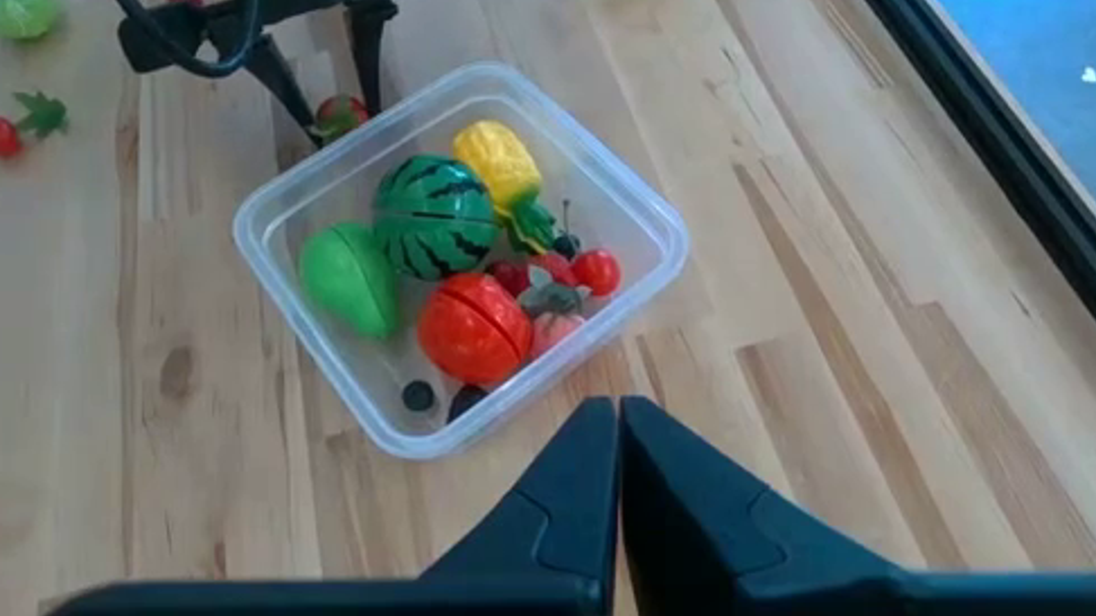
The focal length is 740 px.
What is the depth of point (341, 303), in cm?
37.3
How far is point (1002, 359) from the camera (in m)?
0.37
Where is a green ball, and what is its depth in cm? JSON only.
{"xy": [14, 3], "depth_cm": 49.0}
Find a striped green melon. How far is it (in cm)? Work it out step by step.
Location: (436, 229)
Edges: (415, 156), (448, 273)
Span in pixels = sqrt((448 - 415)**2 + (273 - 156)**2) = 122 px
Physical span ~ 6.3 cm
Depth = focal length * physical span / span in pixels = 740 * 6.3 / 122 = 38.2 cm
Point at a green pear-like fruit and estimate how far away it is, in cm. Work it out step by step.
Location: (346, 274)
Edges: (321, 234), (382, 337)
Span in pixels = sqrt((382 - 321)**2 + (337 - 234)**2) = 120 px
Physical span ~ 6.2 cm
Depth = focal length * physical span / span in pixels = 740 * 6.2 / 120 = 38.2 cm
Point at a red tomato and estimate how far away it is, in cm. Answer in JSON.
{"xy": [596, 265], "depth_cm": 39.0}
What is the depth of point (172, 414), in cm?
38.0
